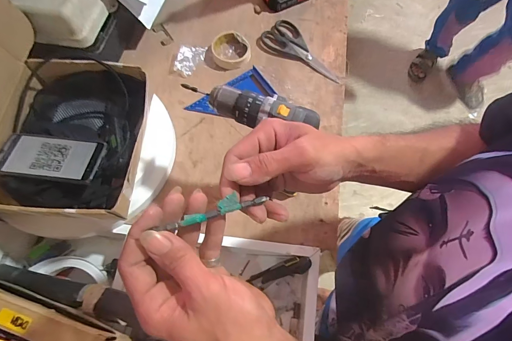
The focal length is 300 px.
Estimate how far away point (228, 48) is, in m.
0.677
